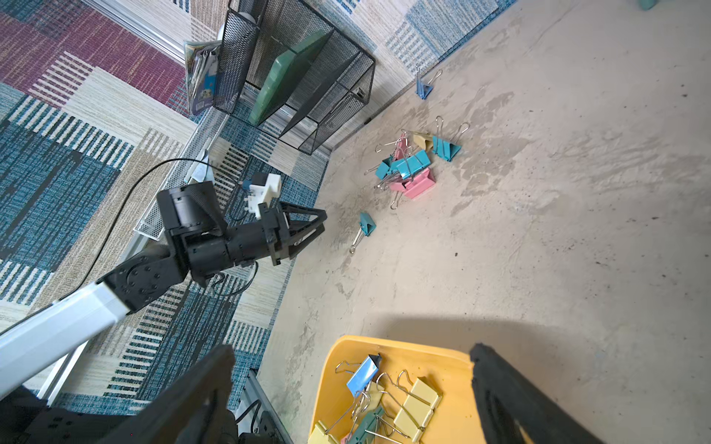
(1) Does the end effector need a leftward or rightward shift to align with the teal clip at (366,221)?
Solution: right
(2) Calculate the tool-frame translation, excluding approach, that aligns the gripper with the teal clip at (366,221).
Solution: 27 millimeters to the right / 137 millimeters down
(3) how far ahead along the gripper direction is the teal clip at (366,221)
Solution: 384 millimeters
